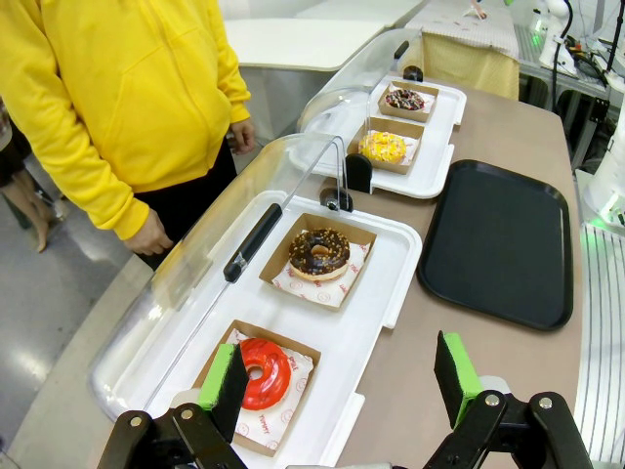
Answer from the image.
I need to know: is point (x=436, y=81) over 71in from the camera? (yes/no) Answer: No.
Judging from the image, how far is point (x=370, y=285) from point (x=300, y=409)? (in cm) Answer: 20.4cm.
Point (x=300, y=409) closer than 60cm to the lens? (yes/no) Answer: Yes.
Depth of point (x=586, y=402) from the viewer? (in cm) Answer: 47.3cm.
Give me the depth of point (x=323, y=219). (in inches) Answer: 22.3in.
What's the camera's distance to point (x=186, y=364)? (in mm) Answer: 454mm.
